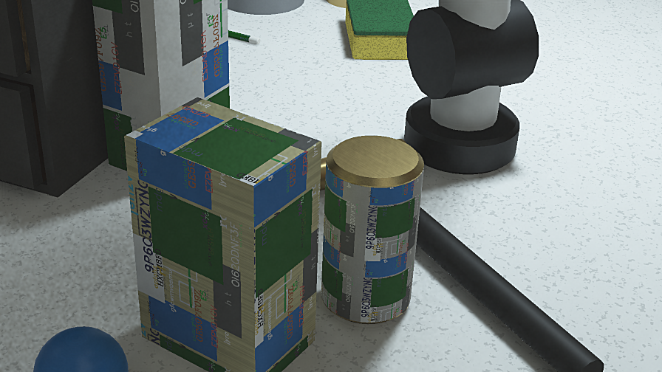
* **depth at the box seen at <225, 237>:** 558mm
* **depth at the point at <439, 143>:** 847mm
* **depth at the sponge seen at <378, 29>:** 1056mm
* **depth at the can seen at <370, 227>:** 627mm
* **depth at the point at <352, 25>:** 1082mm
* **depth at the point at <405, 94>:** 997mm
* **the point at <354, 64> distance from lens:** 1058mm
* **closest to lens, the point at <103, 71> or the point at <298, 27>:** the point at <103, 71>
